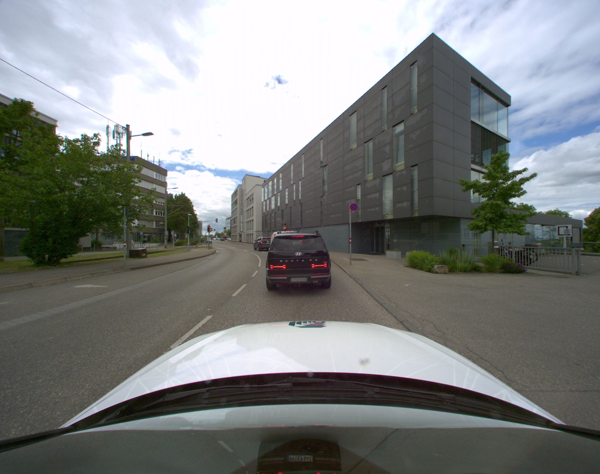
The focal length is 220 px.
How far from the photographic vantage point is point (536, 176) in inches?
360

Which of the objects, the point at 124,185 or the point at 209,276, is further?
the point at 124,185

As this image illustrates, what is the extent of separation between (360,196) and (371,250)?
5.78m

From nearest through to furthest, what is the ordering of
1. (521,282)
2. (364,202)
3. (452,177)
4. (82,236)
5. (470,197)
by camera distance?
(521,282), (82,236), (452,177), (470,197), (364,202)

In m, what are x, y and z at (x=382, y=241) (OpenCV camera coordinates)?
(8.21, 0.47, 22.15)

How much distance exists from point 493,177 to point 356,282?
27.9 feet

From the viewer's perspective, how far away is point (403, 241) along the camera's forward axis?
1830 cm

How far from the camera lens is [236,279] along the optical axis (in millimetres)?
8431

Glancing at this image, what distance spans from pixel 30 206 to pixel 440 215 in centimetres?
2005

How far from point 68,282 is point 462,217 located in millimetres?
20345

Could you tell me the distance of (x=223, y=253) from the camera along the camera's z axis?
76.3ft

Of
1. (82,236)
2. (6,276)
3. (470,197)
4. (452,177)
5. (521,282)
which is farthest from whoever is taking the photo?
(470,197)

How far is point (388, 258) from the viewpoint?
1554 centimetres

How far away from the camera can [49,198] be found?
30.4ft

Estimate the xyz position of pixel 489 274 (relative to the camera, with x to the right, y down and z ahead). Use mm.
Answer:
(7610, 1471, 8866)

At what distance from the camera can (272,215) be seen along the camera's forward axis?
4235cm

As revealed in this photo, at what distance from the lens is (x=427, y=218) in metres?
15.9

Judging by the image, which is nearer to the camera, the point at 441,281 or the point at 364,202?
the point at 441,281

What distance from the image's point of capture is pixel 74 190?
10747mm

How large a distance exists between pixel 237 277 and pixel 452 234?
1430cm

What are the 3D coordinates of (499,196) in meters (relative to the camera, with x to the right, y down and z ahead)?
(8.69, -1.72, 9.58)

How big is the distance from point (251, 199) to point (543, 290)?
195 ft

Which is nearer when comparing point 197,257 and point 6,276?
point 6,276
